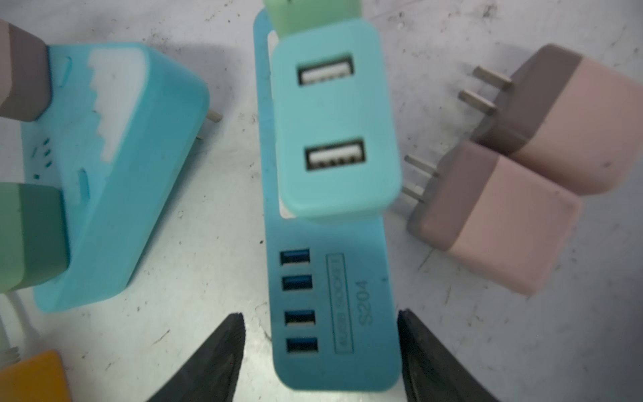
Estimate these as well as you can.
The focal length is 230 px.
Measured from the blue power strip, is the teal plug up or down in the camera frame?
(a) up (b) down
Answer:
a
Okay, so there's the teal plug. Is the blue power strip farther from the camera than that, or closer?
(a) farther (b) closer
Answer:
a
